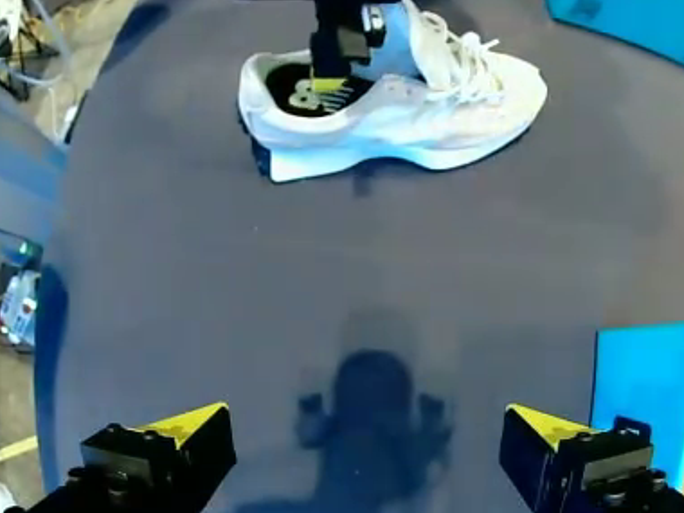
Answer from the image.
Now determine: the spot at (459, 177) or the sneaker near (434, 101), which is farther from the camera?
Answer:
The spot at (459, 177).
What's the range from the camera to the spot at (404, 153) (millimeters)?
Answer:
I'd estimate 334 millimeters.
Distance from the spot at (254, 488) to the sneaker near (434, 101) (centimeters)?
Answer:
Roughly 37.7 centimeters in a straight line.
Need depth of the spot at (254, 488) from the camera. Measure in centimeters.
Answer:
Close to 30.6 centimeters.
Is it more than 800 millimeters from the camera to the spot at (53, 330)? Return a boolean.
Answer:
False
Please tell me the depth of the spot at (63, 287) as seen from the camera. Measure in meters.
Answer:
It's 0.368 meters away.
